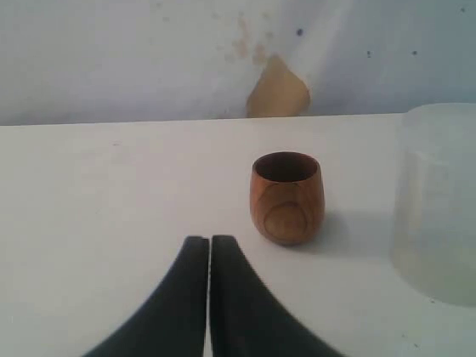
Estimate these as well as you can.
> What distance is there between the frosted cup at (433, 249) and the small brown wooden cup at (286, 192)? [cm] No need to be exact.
Around 15cm
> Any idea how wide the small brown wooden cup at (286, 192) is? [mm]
Around 71mm
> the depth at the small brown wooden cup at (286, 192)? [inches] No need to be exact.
Around 15in
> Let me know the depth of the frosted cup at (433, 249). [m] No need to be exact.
Around 0.40m
